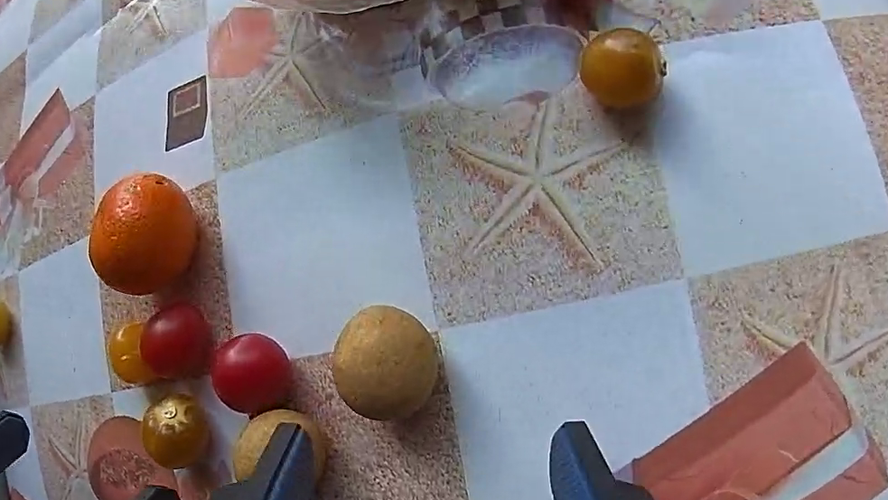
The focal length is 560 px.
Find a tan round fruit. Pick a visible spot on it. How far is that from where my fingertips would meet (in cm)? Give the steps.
Where the fingertips would meet: pixel (433, 450), depth ~ 12.9 cm
Tan round fruit: pixel (385, 354), depth ~ 12.7 cm
Ahead = object depth - fingertip depth = 12.7 - 12.9 = -0.2 cm
Right of the fingertips ~ -1.1 cm
Down from the fingertips ~ -2.3 cm
Distance = sqrt(ahead**2 + right**2 + down**2) = sqrt((-0.2)**2 + (-1.1)**2 + (-2.3)**2) = 2.6 cm
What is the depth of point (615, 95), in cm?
12.3
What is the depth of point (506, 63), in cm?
14.4
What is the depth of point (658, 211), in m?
0.130
